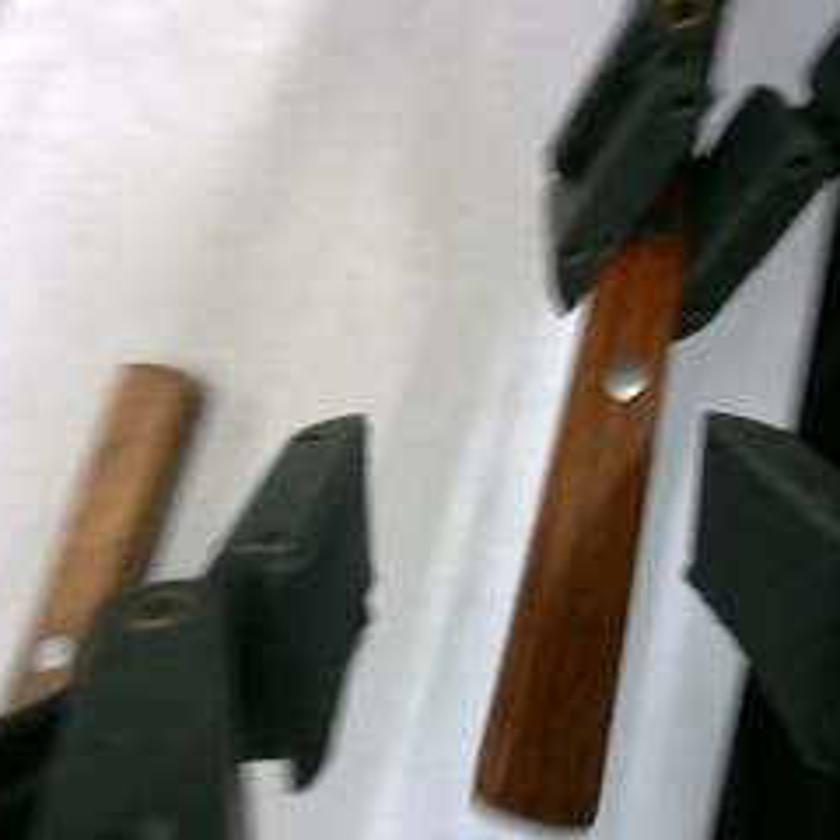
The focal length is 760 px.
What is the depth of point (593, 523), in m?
0.103
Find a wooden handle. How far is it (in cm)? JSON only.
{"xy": [155, 393], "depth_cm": 16.1}
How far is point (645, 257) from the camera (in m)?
0.119
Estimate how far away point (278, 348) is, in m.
0.174
